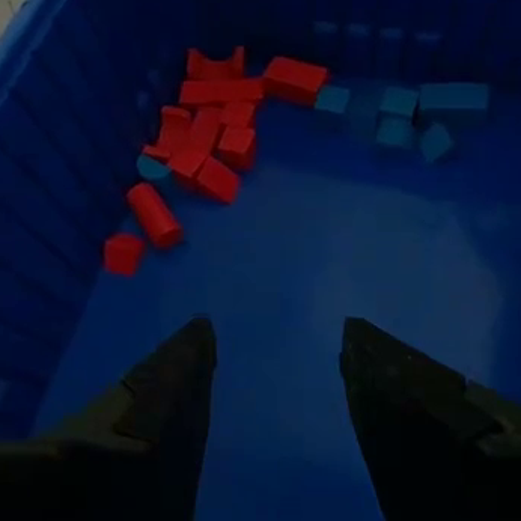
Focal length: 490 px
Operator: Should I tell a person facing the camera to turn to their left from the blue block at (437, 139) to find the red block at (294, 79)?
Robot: No.
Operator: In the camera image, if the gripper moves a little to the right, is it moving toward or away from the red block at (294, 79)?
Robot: Toward.
